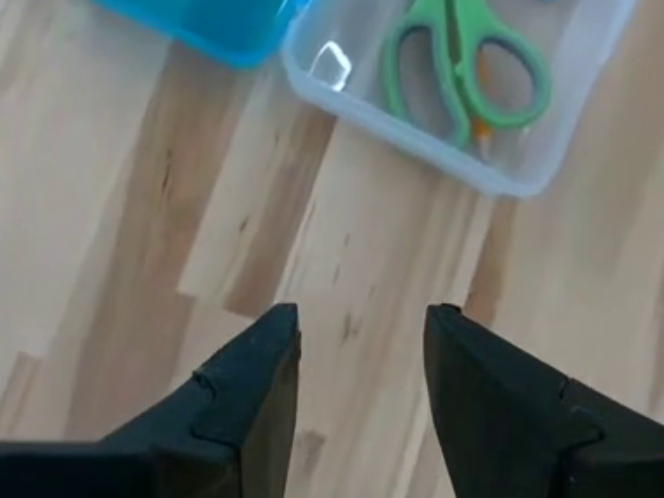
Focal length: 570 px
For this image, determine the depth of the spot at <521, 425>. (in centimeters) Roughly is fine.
About 7 centimeters
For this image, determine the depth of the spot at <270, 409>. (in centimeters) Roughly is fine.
About 7 centimeters
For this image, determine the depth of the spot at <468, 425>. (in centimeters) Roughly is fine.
About 8 centimeters
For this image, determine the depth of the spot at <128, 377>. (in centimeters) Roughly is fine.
About 25 centimeters
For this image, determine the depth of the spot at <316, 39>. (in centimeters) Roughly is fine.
About 28 centimeters
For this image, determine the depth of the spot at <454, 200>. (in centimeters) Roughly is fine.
About 28 centimeters
